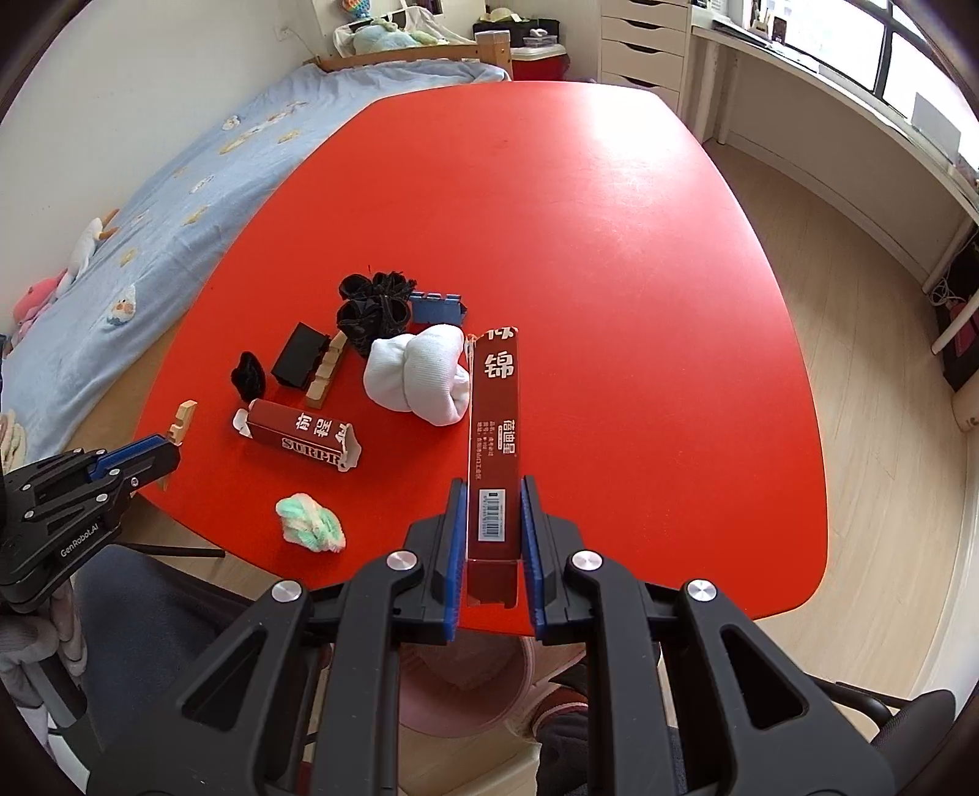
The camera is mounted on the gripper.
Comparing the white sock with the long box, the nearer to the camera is the long box.
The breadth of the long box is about 1.6 cm.
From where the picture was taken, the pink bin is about 45.6 cm away.
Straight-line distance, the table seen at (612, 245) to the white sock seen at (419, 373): 17.7 cm.
